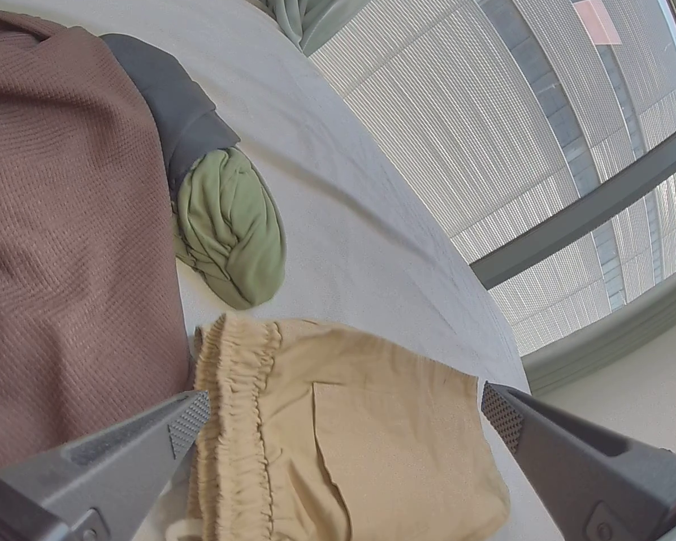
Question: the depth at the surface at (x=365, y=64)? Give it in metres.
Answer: I'd estimate 0.962 m.

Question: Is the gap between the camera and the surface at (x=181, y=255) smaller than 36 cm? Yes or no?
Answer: Yes

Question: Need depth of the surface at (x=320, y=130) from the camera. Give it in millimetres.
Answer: The depth is 541 mm.

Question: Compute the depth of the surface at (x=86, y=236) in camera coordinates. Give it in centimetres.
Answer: It's about 10.8 cm away.

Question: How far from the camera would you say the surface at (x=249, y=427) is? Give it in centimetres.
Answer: 13.2 cm from the camera.

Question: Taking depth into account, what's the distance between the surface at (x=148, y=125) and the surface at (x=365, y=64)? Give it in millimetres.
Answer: Looks like 1100 mm.

